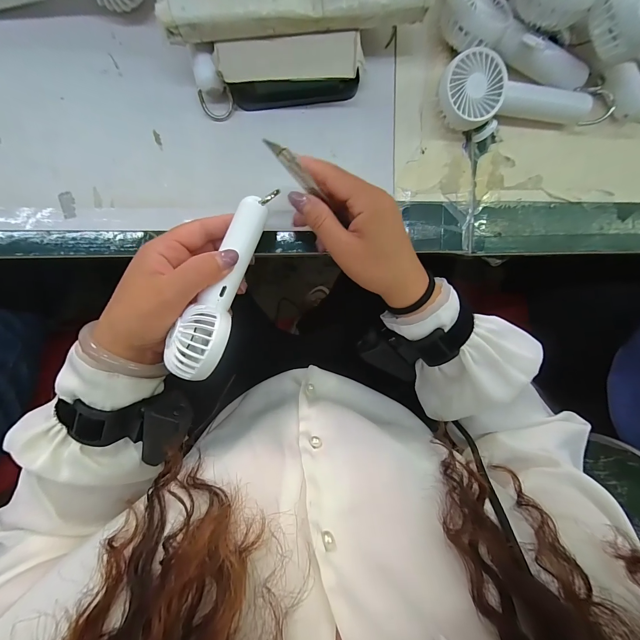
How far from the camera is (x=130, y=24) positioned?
26.2 cm

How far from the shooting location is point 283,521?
17.7 centimetres

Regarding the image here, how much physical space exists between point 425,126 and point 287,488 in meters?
0.338

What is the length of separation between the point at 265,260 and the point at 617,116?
78.9 centimetres

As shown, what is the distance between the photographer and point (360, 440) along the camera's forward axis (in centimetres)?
24.3

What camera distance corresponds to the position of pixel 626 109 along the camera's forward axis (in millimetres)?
285

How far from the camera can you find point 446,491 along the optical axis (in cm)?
18.9

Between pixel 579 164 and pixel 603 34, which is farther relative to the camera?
pixel 579 164

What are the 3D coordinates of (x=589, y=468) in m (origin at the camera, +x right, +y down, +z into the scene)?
(1.042, 0.574, 1.143)

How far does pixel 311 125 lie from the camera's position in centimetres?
29.3

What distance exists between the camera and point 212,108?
0.271 m

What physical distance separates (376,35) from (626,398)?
568 millimetres

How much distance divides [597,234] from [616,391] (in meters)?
0.279

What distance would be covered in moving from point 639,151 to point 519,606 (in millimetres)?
422

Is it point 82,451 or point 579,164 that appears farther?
point 579,164

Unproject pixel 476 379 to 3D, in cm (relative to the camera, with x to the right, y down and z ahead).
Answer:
(13.5, 5.1, 25.5)

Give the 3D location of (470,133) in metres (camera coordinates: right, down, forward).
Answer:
(0.148, -0.183, 0.291)

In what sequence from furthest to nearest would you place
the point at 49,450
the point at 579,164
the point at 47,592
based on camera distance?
the point at 579,164 > the point at 49,450 > the point at 47,592

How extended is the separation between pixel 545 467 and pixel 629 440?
1.116 feet

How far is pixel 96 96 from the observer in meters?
0.268

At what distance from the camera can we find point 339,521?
0.631ft

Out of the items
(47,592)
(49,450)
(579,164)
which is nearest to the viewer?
(47,592)

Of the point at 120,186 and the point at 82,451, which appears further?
the point at 120,186
